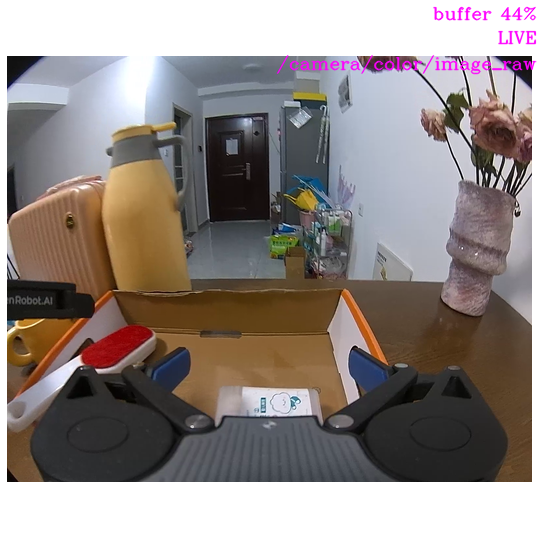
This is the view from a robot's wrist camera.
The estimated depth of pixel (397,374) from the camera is 0.3 feet.
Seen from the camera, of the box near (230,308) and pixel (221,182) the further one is pixel (221,182).
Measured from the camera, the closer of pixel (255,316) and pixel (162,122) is pixel (255,316).
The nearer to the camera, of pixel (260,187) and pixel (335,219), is pixel (335,219).
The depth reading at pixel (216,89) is 10.3 feet.
